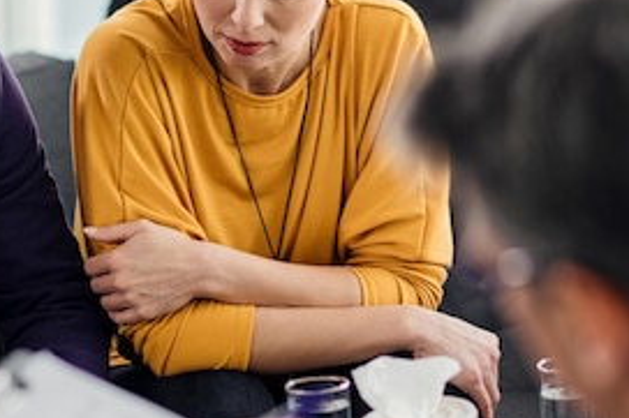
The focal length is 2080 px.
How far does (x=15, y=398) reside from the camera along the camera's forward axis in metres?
1.39

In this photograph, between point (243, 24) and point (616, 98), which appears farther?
point (243, 24)

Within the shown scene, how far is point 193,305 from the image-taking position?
2.38 metres

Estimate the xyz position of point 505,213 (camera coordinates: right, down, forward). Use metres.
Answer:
(0.09, 0.00, 1.03)

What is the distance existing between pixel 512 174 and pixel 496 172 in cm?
1

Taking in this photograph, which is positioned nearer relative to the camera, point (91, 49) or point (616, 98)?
point (616, 98)

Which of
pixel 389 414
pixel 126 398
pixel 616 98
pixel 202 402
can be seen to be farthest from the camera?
pixel 202 402

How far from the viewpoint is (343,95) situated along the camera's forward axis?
8.28 ft

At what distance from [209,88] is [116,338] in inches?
12.7

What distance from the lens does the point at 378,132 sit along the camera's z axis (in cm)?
251

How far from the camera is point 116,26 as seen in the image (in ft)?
8.19

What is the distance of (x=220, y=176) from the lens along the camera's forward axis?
250 centimetres

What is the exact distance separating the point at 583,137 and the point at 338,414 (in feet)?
3.62

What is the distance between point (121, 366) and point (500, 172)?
61.5 inches

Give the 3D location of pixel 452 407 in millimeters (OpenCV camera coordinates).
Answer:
(128, 185, 1944)

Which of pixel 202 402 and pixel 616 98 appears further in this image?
pixel 202 402

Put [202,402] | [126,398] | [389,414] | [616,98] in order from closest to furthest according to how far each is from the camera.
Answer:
1. [616,98]
2. [126,398]
3. [389,414]
4. [202,402]

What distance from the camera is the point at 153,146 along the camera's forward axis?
8.00ft

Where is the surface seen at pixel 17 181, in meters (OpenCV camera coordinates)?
(-0.35, -0.03, 2.45)

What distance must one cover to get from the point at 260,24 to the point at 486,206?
135cm

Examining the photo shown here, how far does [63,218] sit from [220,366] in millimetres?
281

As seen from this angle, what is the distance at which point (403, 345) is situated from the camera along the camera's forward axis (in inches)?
94.7

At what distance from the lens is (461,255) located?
2808 mm
